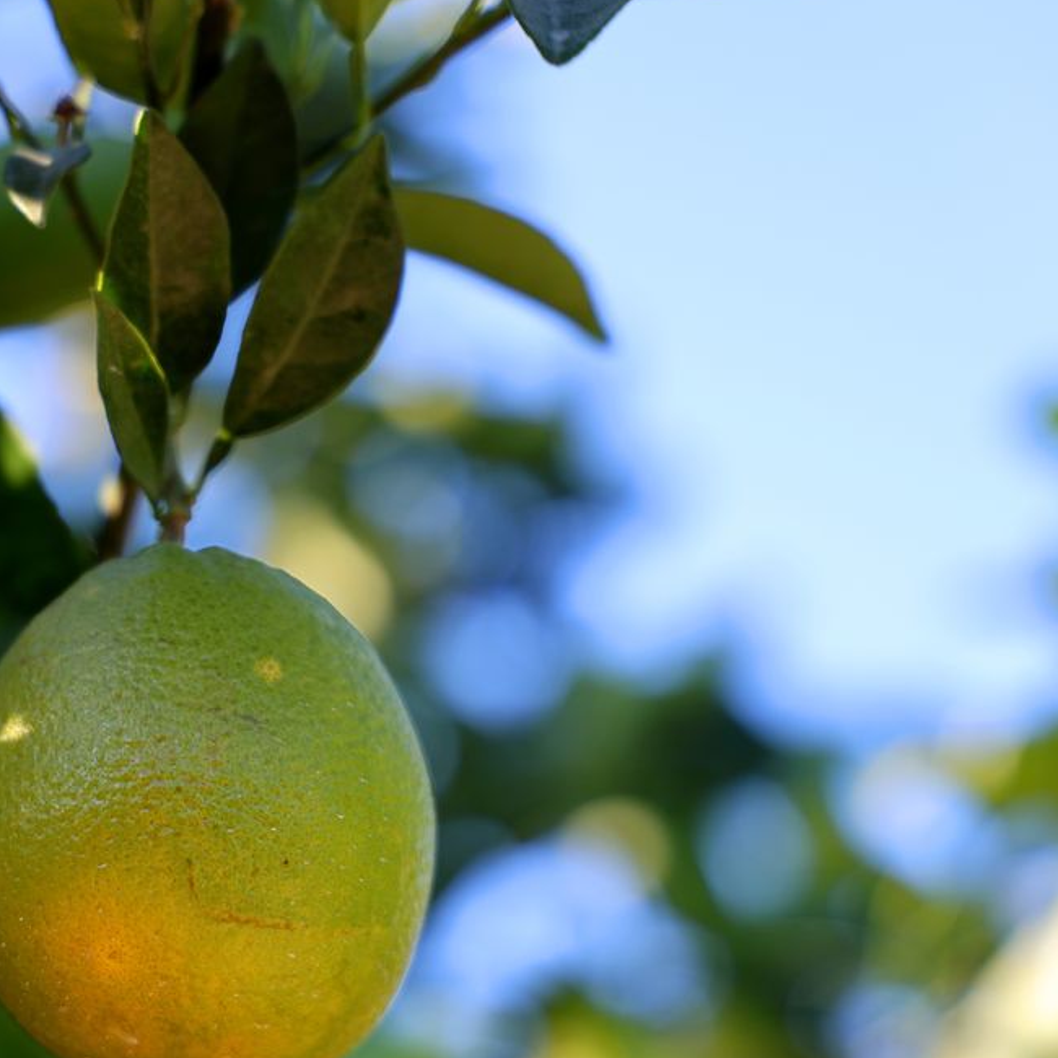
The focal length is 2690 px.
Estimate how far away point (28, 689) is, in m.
0.394
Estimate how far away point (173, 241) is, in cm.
40.6
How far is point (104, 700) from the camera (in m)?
0.384
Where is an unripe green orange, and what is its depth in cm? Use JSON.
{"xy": [191, 829], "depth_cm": 37.5}
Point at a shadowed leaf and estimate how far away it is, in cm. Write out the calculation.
Location: (321, 300)
Opposite edges: (259, 433), (384, 145)
Apparent span = sqrt((384 - 259)^2 + (433 - 145)^2) = 314 px
True span: about 4.8 cm
Distance = focal length * true span / apparent span = 2690 * 4.8 / 314 = 41.1 cm
